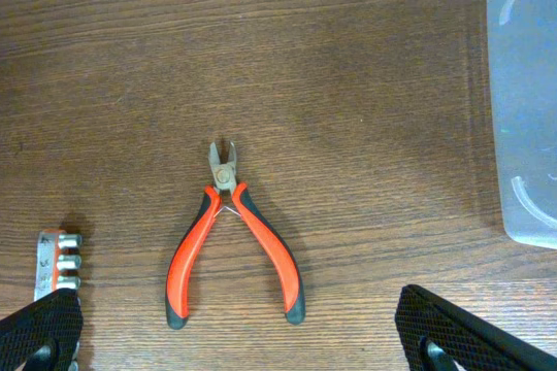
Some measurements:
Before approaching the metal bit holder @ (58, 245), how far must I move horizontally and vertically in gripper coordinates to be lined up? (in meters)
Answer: In the end effector's frame, pointing the fingers straight at the metal bit holder @ (58, 245) calls for a shift of 0.108 meters to the left and 0.046 meters down.
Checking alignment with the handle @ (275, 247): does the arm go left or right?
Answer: From what I can see, right.
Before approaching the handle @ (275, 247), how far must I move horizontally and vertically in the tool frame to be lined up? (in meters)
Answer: The sideways and vertical offset from the gripper's axis to the handle @ (275, 247) is 0.019 meters to the right and 0.037 meters down.
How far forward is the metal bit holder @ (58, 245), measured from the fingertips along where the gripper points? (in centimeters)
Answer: 9.0 centimeters.
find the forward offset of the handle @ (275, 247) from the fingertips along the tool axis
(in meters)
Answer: Approx. 0.077 meters.
